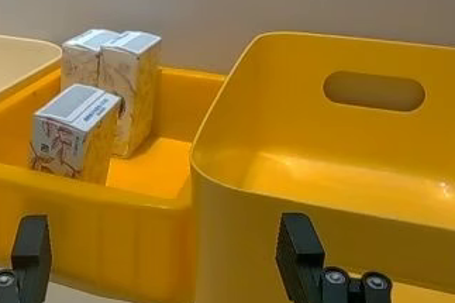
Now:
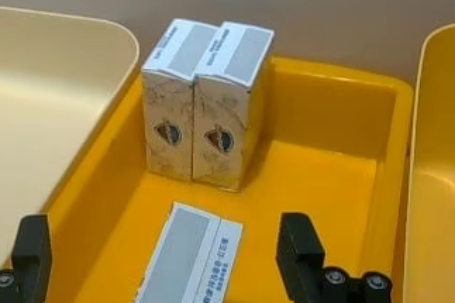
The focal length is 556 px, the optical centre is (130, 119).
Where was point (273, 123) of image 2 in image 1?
[160, 120]
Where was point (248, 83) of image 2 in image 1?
[138, 52]
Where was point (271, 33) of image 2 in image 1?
[158, 37]
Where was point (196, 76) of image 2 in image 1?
[101, 48]
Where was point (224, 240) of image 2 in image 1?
[106, 99]
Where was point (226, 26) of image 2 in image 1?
[126, 32]
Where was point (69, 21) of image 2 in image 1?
[11, 40]
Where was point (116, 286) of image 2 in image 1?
hidden
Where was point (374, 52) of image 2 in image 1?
[230, 62]
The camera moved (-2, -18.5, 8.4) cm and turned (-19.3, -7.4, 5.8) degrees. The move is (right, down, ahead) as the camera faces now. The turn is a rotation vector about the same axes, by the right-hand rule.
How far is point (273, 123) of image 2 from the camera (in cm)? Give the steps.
In image 1: (160, 120)
Lens distortion: small
Corrected for the turn = (160, 120) rotated by (19.3, 7.4, -5.8) degrees = (227, -83)
Parallax in y = -83 - 123 = -206 px
Pixels from centre = -83 - 119 = -202 px
Depth = (focal length · move down - pixels from centre · move ahead) / parallax = (556 · (-18.5) - (-202) · 8.4) / (-206) = (-10286 - (-1696.8)) / (-206) = -8589.2 / (-206) = 41.7 cm
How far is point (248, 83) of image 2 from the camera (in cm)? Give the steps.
In image 1: (138, 52)
Lens distortion: small
Corrected for the turn = (138, 52) rotated by (19.3, 7.4, -5.8) degrees = (198, -160)
Parallax in y = -160 - 83 = -243 px
Pixels from centre = -160 - 119 = -279 px
Depth = (focal length · move down - pixels from centre · move ahead) / parallax = (556 · (-18.5) - (-279) · 8.4) / (-243) = (-10286 - (-2343.6)) / (-243) = -7942.4 / (-243) = 32.7 cm
